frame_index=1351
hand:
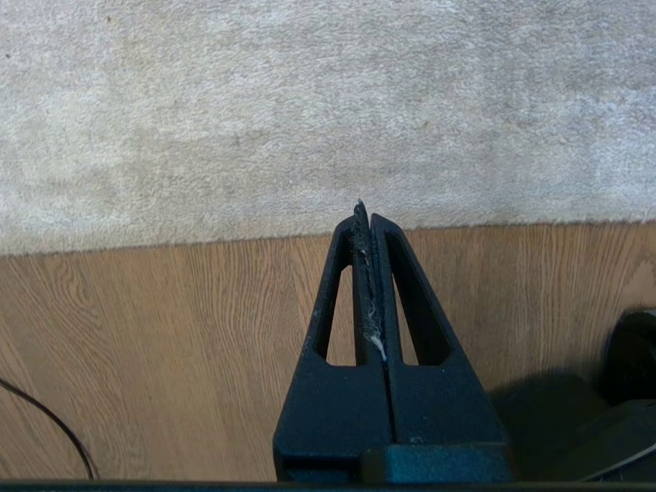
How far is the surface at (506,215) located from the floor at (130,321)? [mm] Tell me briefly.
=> Close to 473 mm.
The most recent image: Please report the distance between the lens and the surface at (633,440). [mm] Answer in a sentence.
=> It's about 332 mm away.
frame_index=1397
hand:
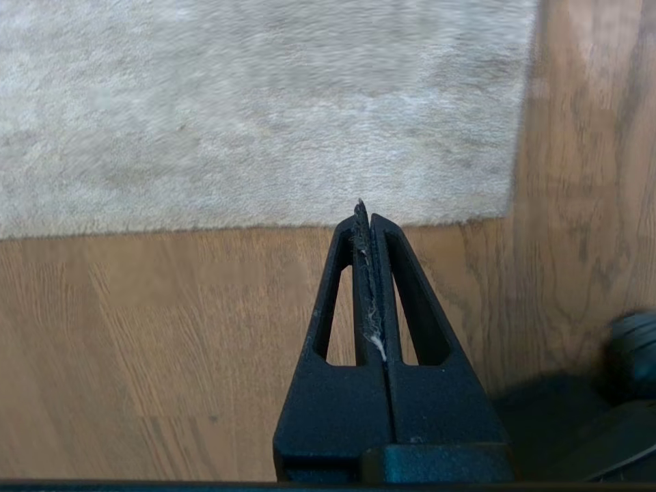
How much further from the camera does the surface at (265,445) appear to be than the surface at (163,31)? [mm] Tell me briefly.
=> 211 mm behind.
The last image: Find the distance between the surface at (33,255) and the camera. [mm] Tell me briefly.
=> Estimated at 531 mm.
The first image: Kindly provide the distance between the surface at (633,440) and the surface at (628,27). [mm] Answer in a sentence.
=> I get 352 mm.
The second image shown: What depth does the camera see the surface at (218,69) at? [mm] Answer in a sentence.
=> Its depth is about 428 mm.
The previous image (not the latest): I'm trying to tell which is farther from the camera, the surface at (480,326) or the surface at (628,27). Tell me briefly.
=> The surface at (480,326).
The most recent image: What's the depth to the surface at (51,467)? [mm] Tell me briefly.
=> Close to 675 mm.
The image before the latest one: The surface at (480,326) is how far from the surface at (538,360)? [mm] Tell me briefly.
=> 94 mm
